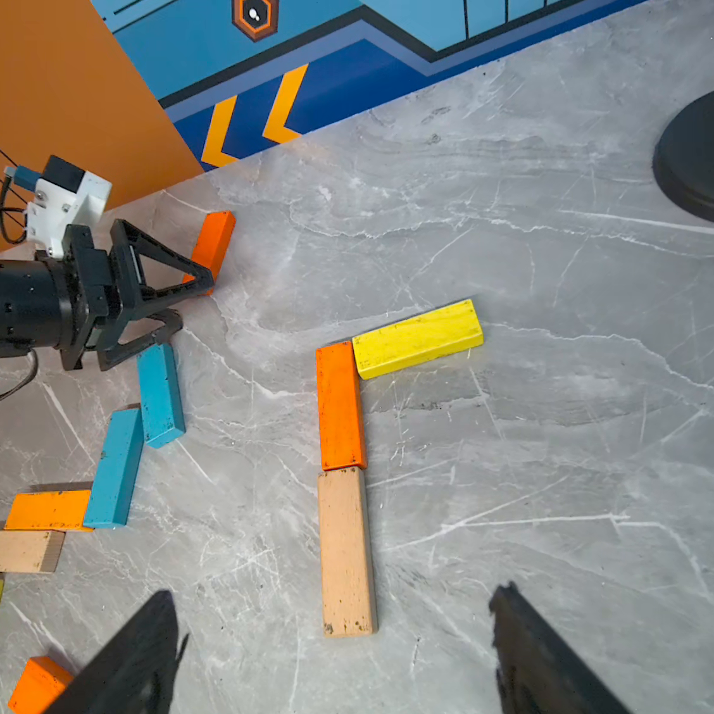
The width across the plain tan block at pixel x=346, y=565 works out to 3.1 cm.
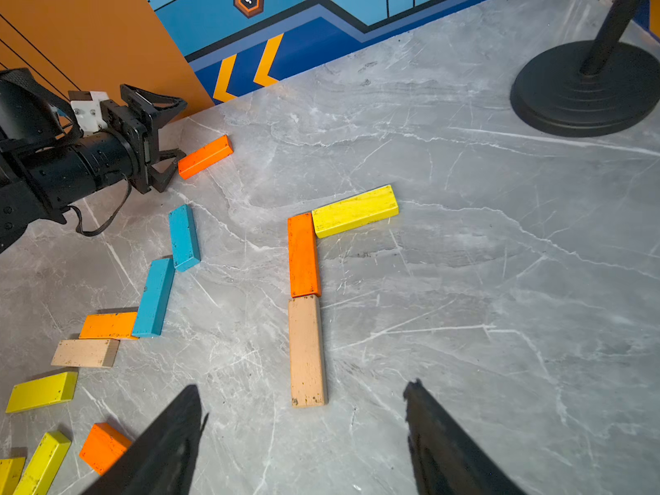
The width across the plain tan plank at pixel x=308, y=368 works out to 3.1 cm.
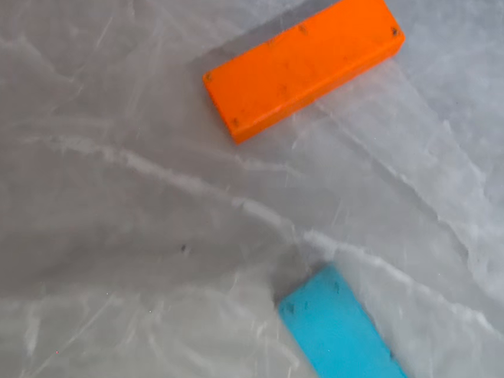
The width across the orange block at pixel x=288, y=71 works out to 3.1 cm.
